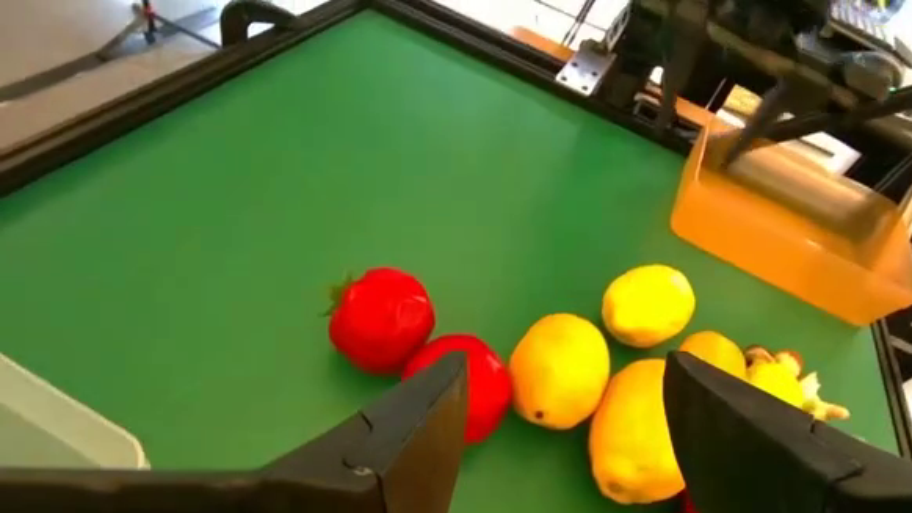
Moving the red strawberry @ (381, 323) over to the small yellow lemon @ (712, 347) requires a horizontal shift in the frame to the right.
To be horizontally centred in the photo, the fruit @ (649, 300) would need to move left.
